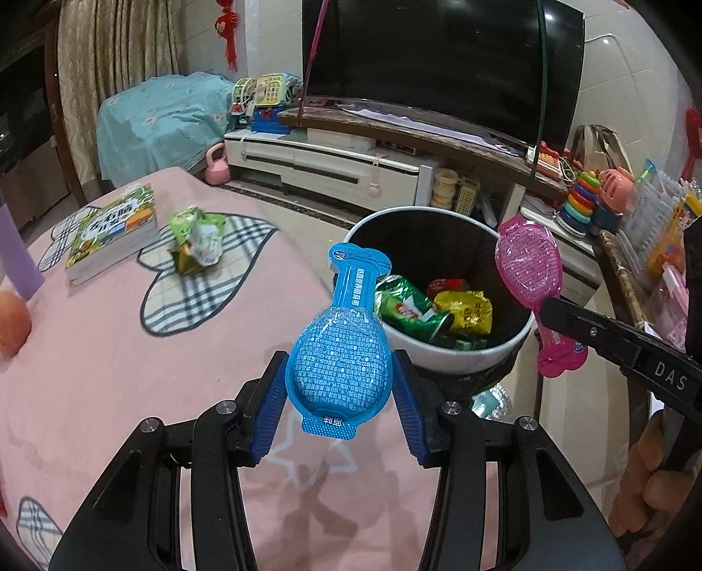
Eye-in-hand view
[request] Which one's further back, the crumpled green wrapper @ x=195, y=240 or the trash bin @ x=461, y=356?
[reply] I'd go with the crumpled green wrapper.
[request] I need the depth offset of the book @ x=115, y=229 relative to the spot at x=416, y=404, please. Measure in centimeters.
[reply] Close to 20.4 centimeters.
[request] Camera distance of the spot at x=316, y=352? Measure in centimeters.
[reply] Around 10.8 centimeters.
[request] The spot at x=346, y=184: less than 200 centimeters from camera? Answer yes or no.
[reply] yes
[request] Of the two, the blue blister pack @ x=340, y=347 and the spot at x=288, y=129, which is closest to the camera?
[reply] The nearer one is the blue blister pack @ x=340, y=347.
[request] Camera-to-spot at x=535, y=370 range? Measure in centimeters.
[reply] Close to 66.6 centimeters.
[request] Say the depth of the spot at x=441, y=124. Measure in centimeters.
[reply] I'd say 90.3 centimeters.
[request] Where along the depth axis is the spot at x=259, y=447, counting from the camera? Measure in centimeters.
[reply] About 7.0 centimeters from the camera.
